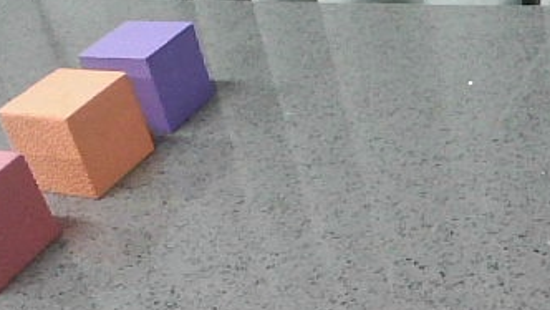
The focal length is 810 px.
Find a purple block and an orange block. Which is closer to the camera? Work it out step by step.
Purple block: pixel (159, 53), depth: about 56.5 cm
Orange block: pixel (78, 126), depth: about 50.3 cm
Compare the depths: 50.3 < 56.5
Answer: orange block
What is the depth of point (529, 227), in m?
0.433
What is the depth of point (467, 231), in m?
0.438
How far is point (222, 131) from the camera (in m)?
0.576
